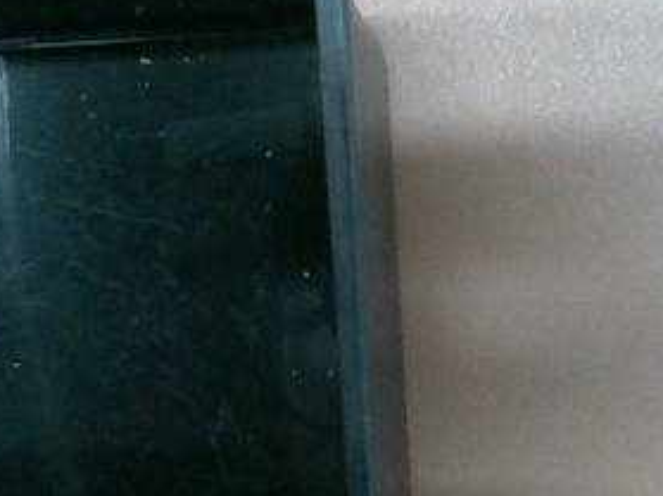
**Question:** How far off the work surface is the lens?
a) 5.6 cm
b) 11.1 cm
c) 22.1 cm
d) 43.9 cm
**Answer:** c

